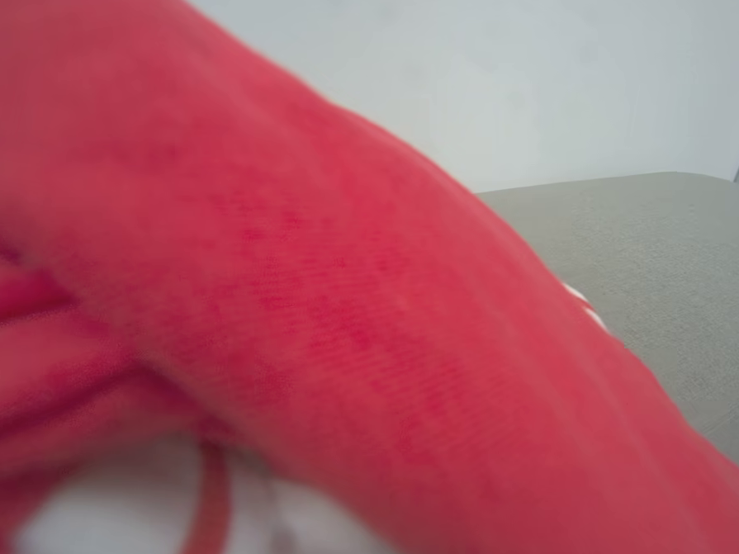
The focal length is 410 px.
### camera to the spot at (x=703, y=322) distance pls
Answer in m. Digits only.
0.349

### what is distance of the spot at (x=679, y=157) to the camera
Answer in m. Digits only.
0.897

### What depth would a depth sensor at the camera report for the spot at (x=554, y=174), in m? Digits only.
0.797

